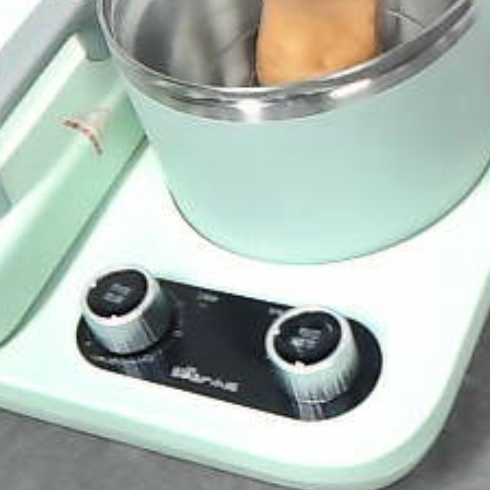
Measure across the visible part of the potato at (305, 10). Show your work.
Actual size ≈ 4.6 cm
Edge pixels: (263, 7), (379, 16)
Apparent size = √((379 - 263)² + (16 - 7)²) = 116 px
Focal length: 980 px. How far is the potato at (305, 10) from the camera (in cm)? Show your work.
Depth = focal length × actual size / apparent size = 980 × 4.6 / 116 = 38.9 cm
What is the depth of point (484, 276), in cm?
39.3
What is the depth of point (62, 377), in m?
0.407
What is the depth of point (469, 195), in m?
0.419
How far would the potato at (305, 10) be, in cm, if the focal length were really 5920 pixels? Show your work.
Depth = focal length × actual size / apparent size = 5920 × 4.6 / 116 = 234.8 cm
